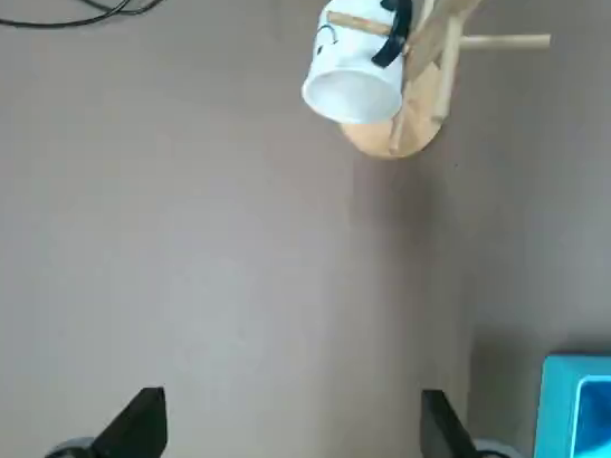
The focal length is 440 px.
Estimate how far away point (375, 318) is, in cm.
62.5
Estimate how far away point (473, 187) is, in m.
0.60
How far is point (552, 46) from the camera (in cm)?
58.0
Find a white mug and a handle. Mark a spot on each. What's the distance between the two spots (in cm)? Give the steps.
White mug: at (353, 84), depth ≈ 37.8 cm
Handle: at (398, 2), depth ≈ 35.7 cm
Offset in the image plane ≈ 7.0 cm
Depth offset = 37.8 - 35.7 = 2.1 cm
Distance = √(offset in the image plane² + depth offset²) = √(7.0² + 2.1²) = 7.3 cm
